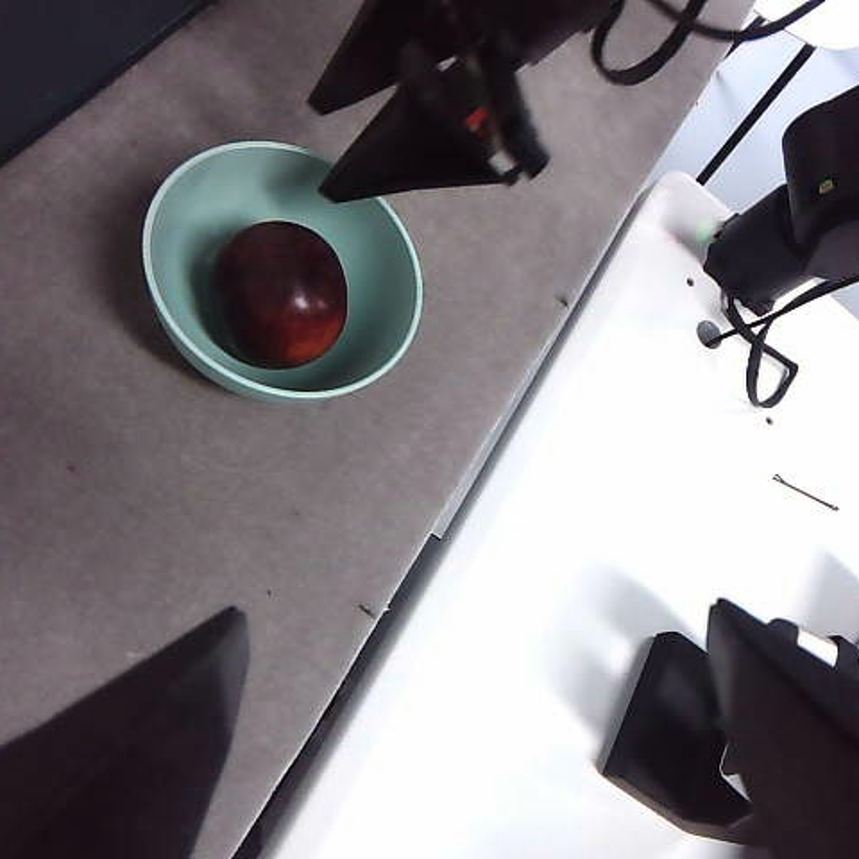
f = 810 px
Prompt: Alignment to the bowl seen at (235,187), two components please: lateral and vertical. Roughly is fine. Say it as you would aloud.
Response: Eleven centimetres to the left, four centimetres up

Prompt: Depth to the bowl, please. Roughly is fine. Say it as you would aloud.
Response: Thirty-eight centimetres

